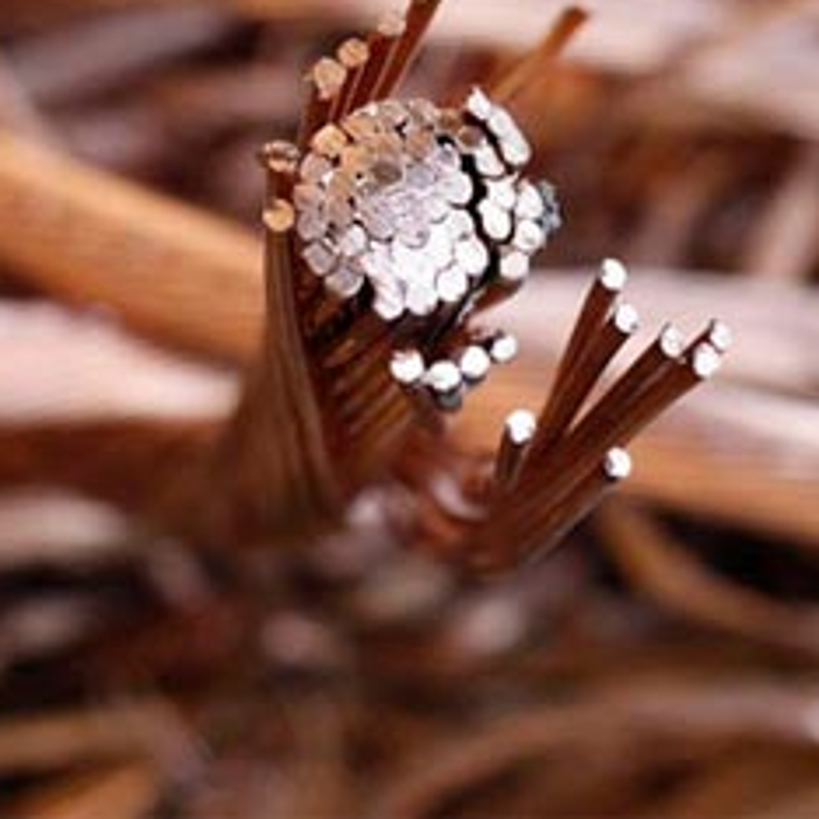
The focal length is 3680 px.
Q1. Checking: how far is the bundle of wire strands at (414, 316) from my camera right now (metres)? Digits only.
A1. 0.270

